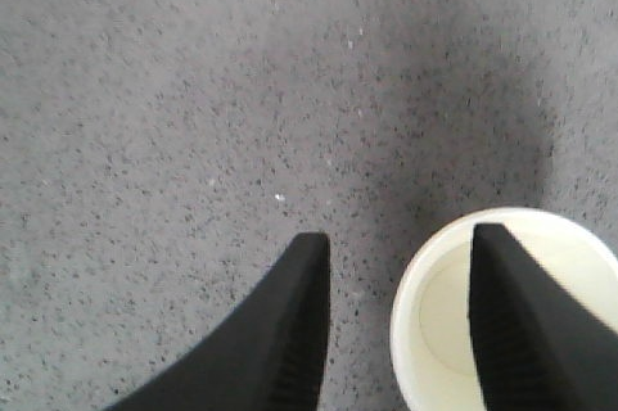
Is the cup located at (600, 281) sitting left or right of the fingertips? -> Right.
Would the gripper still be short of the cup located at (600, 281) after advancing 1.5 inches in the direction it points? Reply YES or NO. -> YES.
